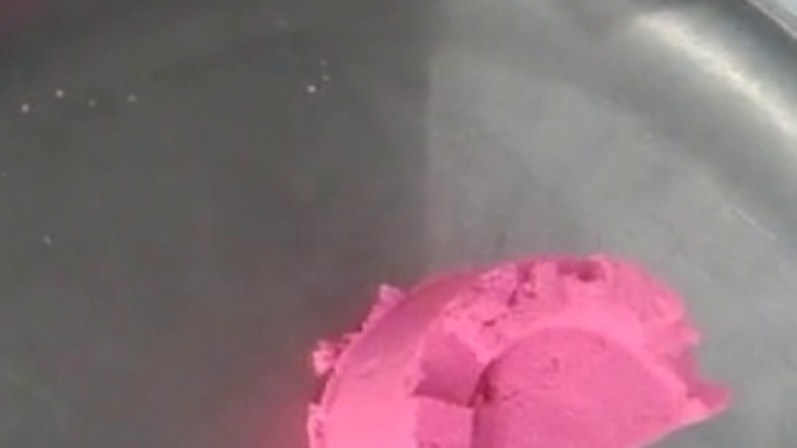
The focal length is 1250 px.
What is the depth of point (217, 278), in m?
0.21
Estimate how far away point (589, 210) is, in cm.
23.6
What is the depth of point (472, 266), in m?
0.23
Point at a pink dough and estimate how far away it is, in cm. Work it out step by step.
Pixel: (490, 385)
Edge pixels: (309, 447), (697, 374)
Apparent size = √((697 - 309)² + (447 - 374)²) = 395 px
Actual size ≈ 6.5 cm
Distance from the camera = focal length × actual size / apparent size = 1250 × 6.5 / 395 = 20.6 cm
